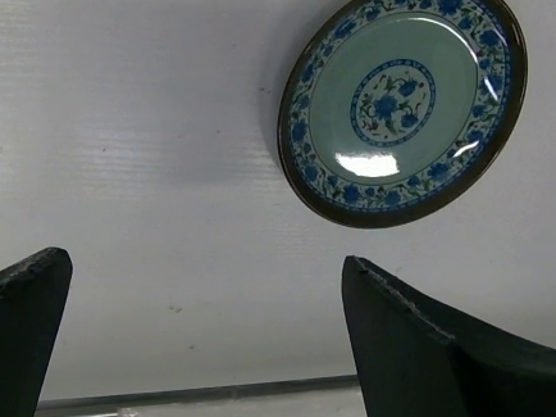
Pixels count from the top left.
**fingertips to the teal-blue patterned plate at 404,96, forward component along the approach axis only? Use a full sentence.**
Along where the gripper points, the separation between its tips and the teal-blue patterned plate at 404,96 is 15.4 centimetres.

**By how much, and which way, is the teal-blue patterned plate at 404,96 off to the side of the gripper? Use a full sentence.**
In the left-right direction, the teal-blue patterned plate at 404,96 is displaced from the claw by 11.0 centimetres to the right.

